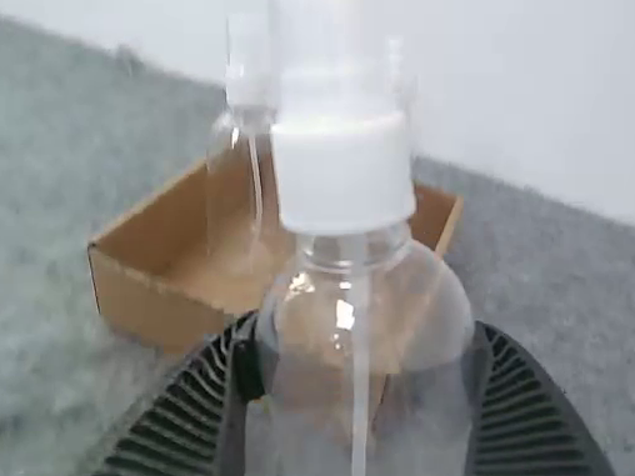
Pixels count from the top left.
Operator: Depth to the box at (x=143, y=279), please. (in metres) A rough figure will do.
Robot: 0.30 m
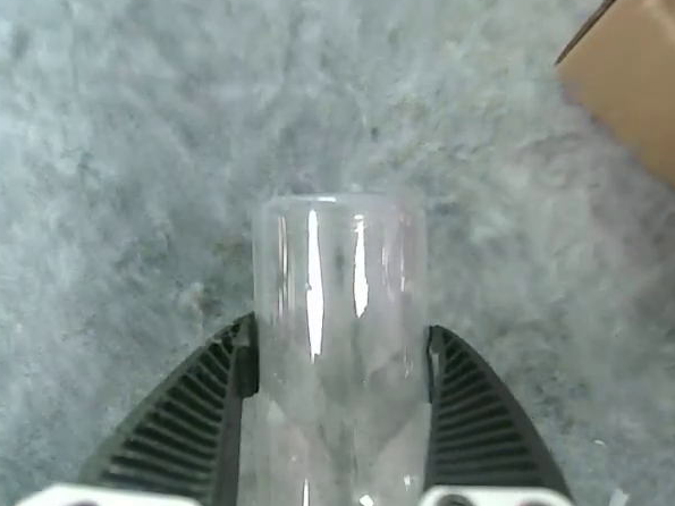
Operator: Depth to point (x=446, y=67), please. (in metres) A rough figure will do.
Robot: 0.16 m
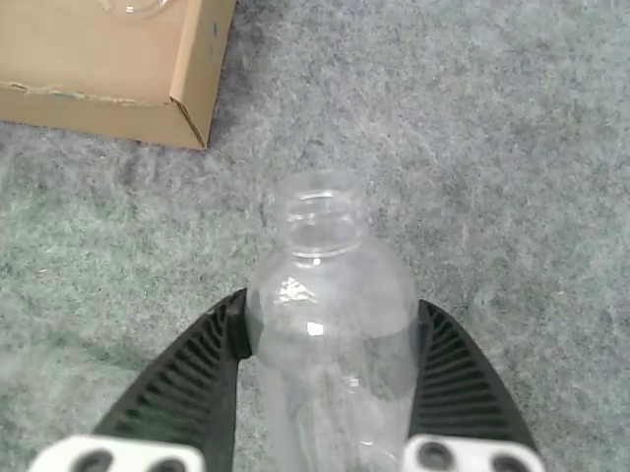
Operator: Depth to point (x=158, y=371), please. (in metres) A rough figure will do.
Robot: 0.10 m
